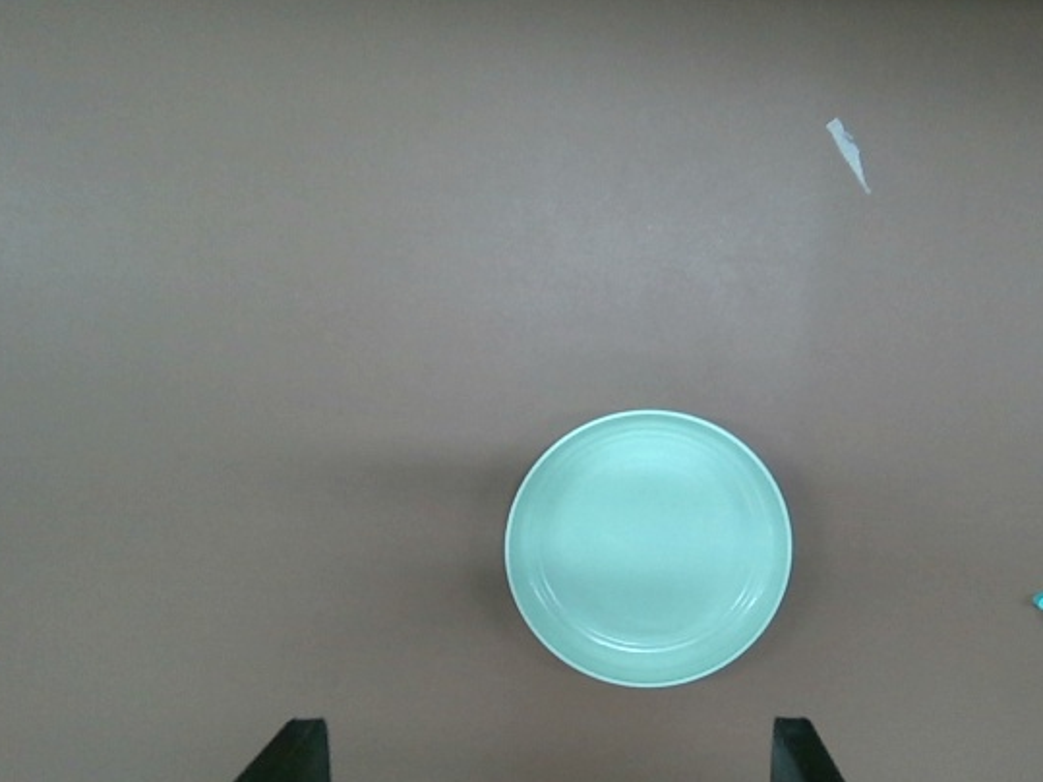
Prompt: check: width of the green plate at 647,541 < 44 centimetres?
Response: Yes.

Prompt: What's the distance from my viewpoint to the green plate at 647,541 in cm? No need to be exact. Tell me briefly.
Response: Along the camera's viewing axis, the green plate at 647,541 is 54 centimetres out.

